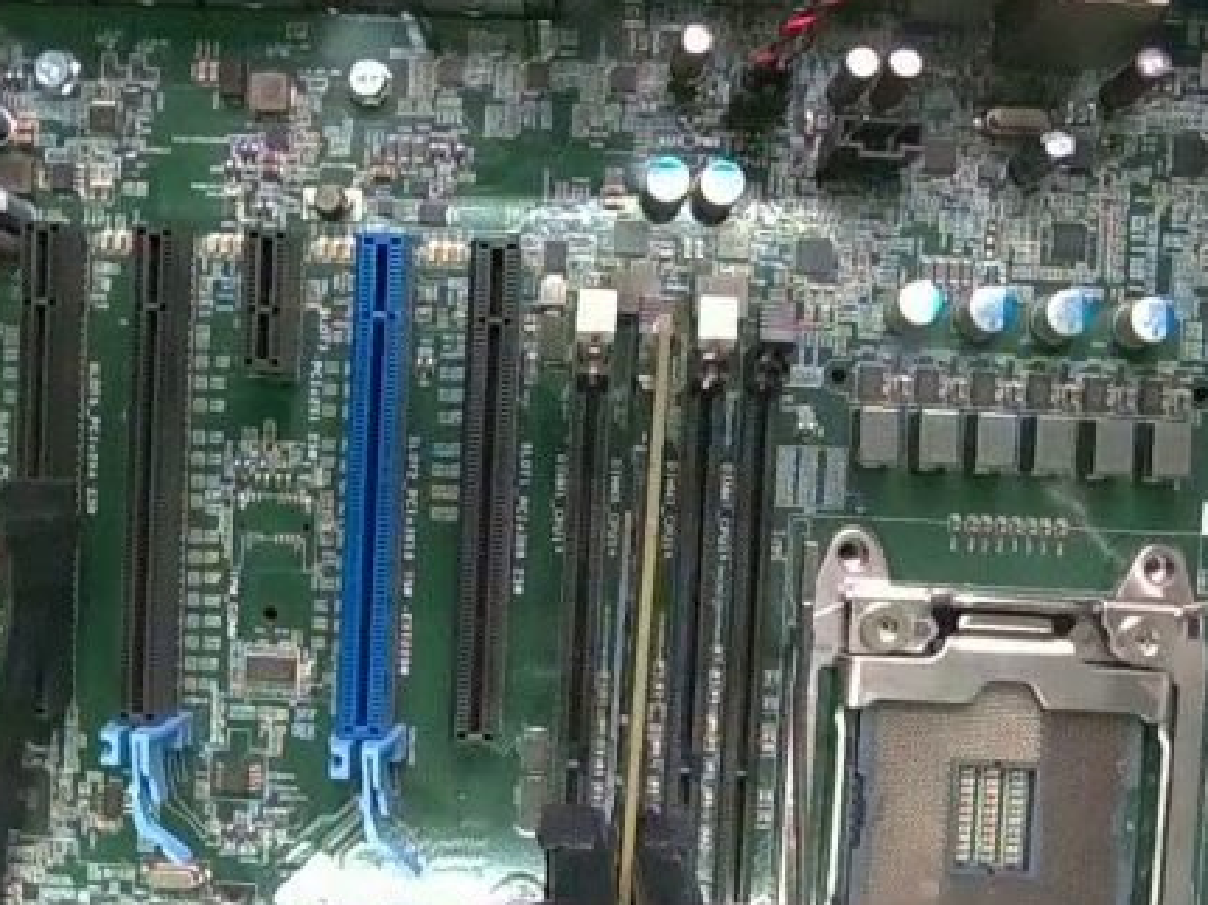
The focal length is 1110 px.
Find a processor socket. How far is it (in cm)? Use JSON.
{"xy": [990, 769], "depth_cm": 20.3}
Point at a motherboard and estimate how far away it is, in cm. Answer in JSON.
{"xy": [542, 421], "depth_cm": 20.5}
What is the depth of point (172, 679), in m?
0.205
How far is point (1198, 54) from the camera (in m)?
0.201
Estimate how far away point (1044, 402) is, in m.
0.202
